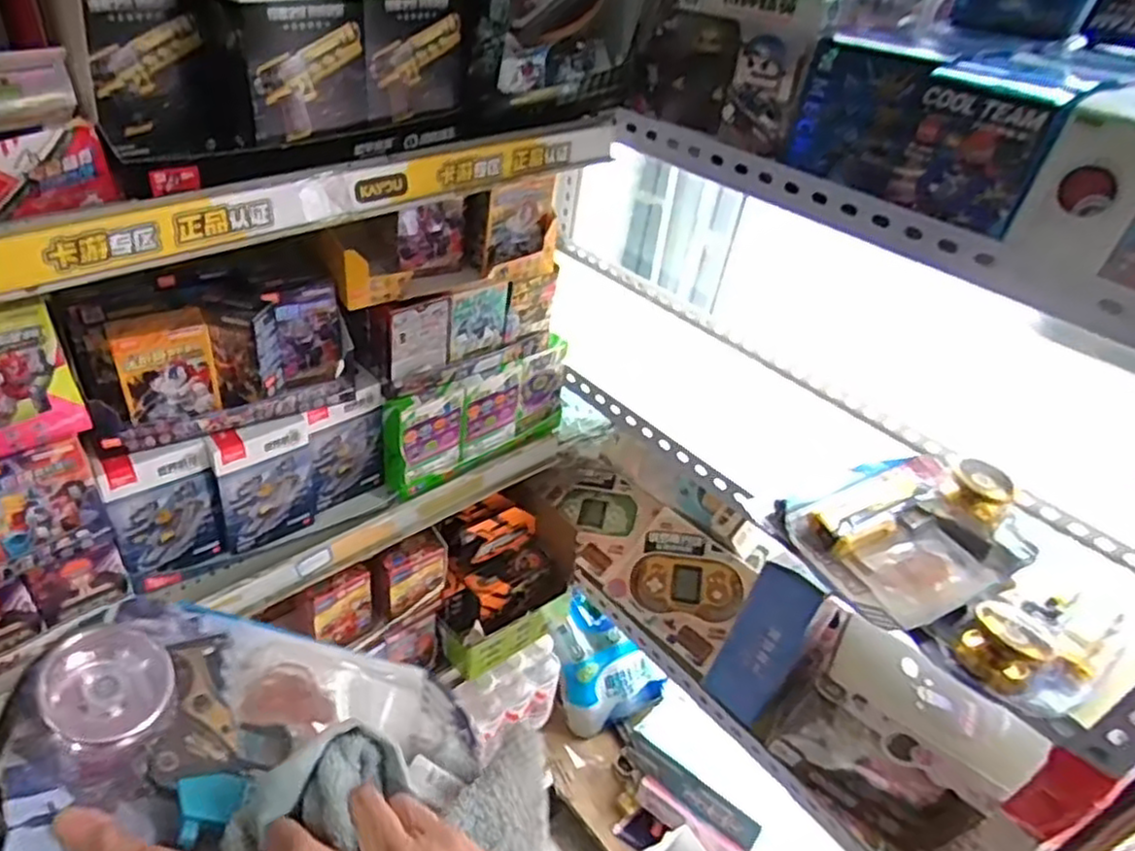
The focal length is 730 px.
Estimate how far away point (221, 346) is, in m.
0.605
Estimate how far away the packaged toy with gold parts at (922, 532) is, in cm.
65.2
